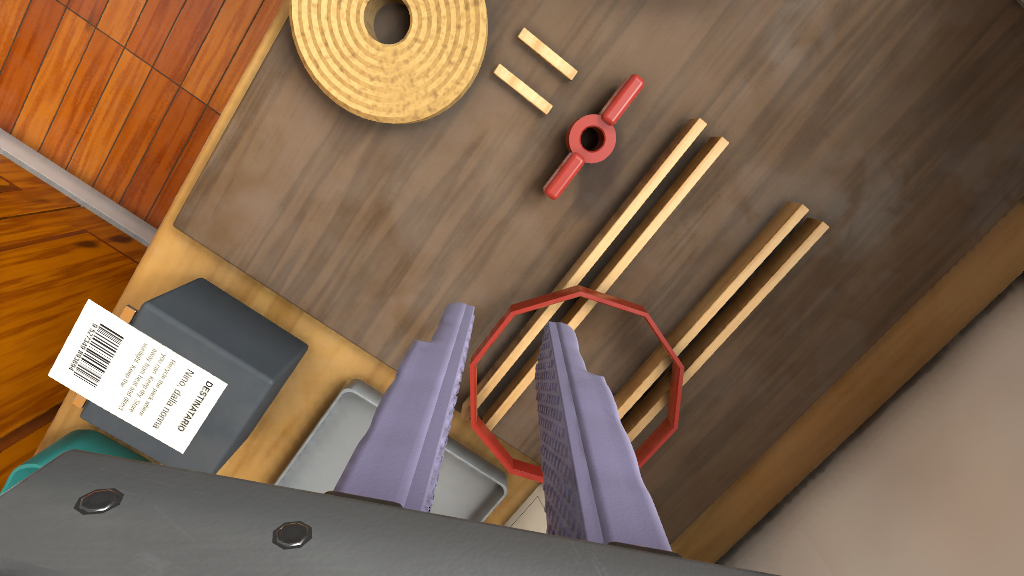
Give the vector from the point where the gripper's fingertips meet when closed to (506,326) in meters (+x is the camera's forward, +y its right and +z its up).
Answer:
(0.238, -0.002, -0.012)

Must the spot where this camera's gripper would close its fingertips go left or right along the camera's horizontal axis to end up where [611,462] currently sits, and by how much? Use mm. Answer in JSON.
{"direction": "right", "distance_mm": 25}

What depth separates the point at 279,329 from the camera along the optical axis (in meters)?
0.454

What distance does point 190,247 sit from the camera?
0.441 metres

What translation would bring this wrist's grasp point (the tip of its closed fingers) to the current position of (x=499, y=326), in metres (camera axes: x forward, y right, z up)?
(0.196, -0.007, -0.009)

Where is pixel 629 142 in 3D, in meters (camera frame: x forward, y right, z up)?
(0.401, 0.091, 0.113)

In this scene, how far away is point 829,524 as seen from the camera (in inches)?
18.18

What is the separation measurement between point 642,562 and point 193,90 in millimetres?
1453

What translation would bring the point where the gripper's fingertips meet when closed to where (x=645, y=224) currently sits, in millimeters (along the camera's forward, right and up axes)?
(198, 107, 71)

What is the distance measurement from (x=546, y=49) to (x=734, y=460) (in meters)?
0.395

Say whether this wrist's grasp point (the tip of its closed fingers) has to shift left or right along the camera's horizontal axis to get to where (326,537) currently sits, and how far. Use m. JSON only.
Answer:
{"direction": "left", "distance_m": 0.021}

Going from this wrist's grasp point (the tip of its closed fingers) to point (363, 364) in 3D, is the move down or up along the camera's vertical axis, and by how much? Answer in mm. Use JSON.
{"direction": "down", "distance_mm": 49}

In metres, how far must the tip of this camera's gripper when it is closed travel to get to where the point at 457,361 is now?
0.058

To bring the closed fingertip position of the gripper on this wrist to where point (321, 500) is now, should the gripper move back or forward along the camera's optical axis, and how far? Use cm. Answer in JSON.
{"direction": "back", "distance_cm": 13.5}

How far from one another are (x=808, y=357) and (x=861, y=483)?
125 millimetres

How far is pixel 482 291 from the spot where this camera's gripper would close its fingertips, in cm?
23.1

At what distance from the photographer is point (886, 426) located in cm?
47.2

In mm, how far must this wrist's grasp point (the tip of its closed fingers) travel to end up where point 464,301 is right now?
235

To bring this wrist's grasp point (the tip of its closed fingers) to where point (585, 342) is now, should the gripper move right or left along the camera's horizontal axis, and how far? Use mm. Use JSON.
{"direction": "right", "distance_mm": 67}

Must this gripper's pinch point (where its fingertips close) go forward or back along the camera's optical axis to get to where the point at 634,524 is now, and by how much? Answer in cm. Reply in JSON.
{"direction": "back", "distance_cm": 11.0}
